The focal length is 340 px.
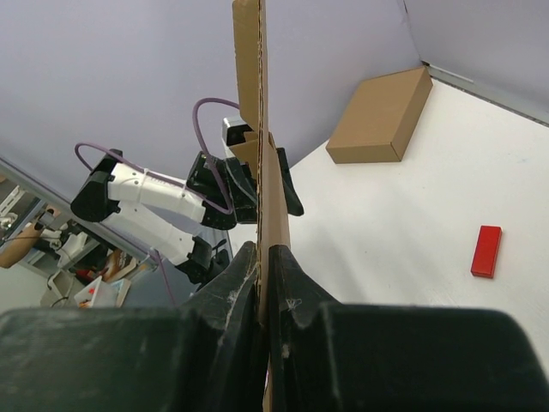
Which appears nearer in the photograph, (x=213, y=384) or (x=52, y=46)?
(x=213, y=384)

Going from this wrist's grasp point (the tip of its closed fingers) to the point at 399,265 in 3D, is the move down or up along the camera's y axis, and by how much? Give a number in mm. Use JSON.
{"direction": "down", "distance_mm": 95}

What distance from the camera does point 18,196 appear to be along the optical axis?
40.99 inches

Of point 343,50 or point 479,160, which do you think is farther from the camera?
point 343,50

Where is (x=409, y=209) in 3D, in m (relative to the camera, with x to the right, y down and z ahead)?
(0.275, 0.011, 0.674)

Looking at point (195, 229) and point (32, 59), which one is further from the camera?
point (195, 229)

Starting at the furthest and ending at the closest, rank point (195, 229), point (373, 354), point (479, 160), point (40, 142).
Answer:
point (195, 229) > point (40, 142) > point (479, 160) > point (373, 354)

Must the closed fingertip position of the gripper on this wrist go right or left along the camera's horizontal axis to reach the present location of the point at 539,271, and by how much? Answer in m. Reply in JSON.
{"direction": "right", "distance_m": 0.384}

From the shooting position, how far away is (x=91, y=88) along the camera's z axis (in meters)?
0.80

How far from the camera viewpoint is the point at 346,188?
0.81 metres

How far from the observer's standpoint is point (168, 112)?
88.1 centimetres

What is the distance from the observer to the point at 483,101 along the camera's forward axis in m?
0.73

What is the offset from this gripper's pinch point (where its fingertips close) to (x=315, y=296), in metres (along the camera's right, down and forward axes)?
(0.013, 0.004, -0.067)

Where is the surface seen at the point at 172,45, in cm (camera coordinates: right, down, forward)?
(-23.5, -37.4, 79.1)

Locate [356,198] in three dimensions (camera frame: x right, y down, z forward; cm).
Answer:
(19.3, -1.1, 77.5)

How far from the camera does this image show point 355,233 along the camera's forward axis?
2.346 feet

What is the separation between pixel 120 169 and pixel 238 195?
0.25m

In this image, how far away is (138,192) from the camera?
0.61 m

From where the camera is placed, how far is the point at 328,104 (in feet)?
3.21

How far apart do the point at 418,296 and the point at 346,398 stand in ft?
1.96

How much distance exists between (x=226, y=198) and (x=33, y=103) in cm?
56.5

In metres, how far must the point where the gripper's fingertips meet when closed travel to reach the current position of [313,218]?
0.68

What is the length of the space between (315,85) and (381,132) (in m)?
0.27

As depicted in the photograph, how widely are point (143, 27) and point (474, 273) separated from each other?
0.82 m

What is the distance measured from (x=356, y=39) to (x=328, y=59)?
9.0 cm

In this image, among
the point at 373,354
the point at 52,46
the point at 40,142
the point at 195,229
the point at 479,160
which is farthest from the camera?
the point at 195,229

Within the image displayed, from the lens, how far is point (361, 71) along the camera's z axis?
945mm
